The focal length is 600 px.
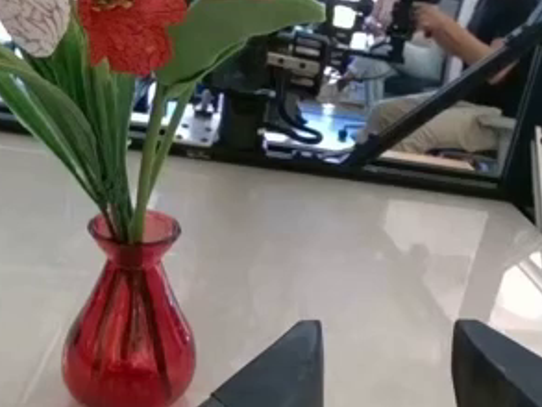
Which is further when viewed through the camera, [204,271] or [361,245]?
[361,245]

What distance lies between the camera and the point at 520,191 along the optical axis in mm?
765

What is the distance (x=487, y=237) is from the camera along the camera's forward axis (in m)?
0.646

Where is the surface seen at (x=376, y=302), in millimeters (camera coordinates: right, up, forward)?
(85, -80, 472)

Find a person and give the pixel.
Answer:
(476, 36)

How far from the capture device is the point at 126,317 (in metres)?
0.308

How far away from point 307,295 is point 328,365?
0.090m

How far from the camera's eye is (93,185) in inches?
10.44

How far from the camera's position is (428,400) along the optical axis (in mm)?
363

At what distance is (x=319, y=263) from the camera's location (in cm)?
52.3

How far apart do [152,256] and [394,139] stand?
1.680ft

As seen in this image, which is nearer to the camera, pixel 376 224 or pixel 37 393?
pixel 37 393

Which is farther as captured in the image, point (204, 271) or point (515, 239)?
point (515, 239)

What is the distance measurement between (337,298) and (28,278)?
0.226 metres

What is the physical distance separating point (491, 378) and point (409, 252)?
0.505 m

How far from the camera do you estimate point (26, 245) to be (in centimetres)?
48.2

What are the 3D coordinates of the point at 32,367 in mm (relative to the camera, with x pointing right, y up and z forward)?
(-134, -94, 349)

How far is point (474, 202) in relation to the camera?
758 mm
